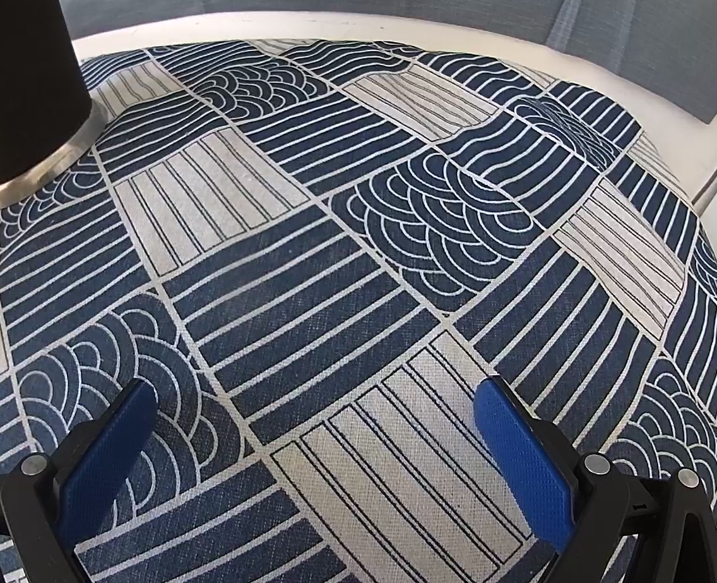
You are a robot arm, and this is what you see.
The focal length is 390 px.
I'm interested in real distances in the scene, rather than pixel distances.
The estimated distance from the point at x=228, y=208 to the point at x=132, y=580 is 15 centimeters.
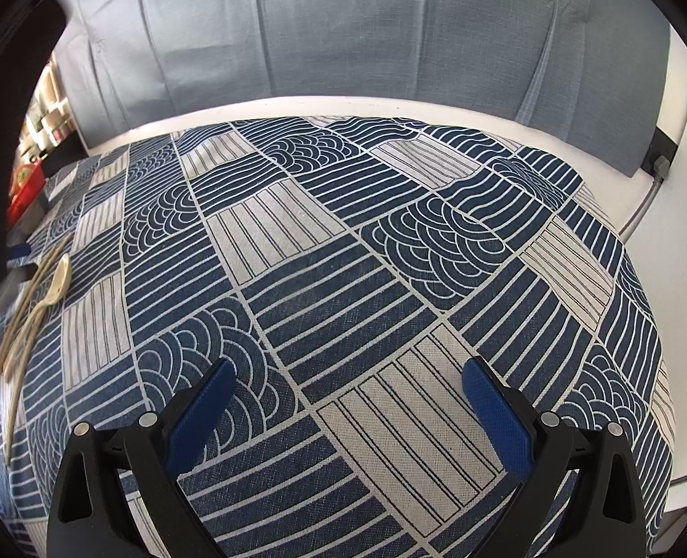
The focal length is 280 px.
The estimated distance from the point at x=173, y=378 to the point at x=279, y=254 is 9 centimeters.
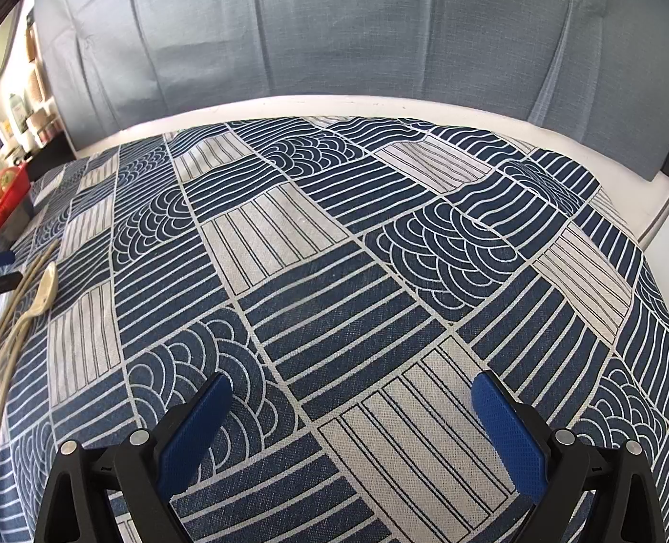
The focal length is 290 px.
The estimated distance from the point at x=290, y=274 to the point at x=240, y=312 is 3 centimeters.
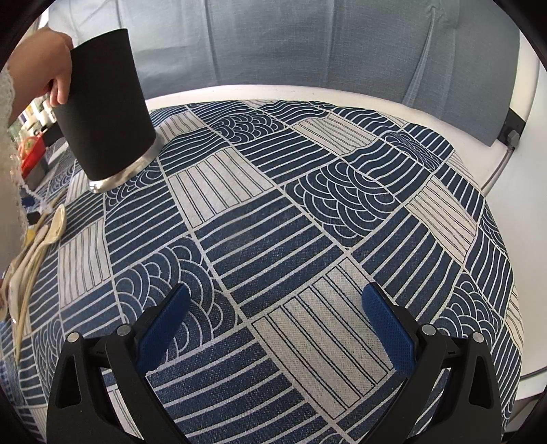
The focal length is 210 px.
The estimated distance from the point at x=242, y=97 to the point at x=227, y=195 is 23 centimeters.
